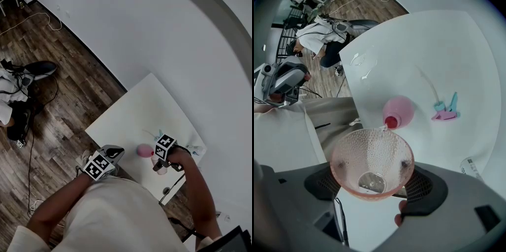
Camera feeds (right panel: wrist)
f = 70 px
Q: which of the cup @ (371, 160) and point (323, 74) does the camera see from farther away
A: point (323, 74)
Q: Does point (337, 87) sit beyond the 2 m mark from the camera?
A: no
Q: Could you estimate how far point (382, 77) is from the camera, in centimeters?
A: about 22.6 cm
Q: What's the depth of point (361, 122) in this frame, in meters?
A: about 0.319 m
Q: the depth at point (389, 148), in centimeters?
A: about 9.1 cm
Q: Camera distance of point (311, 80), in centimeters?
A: about 139.1 cm
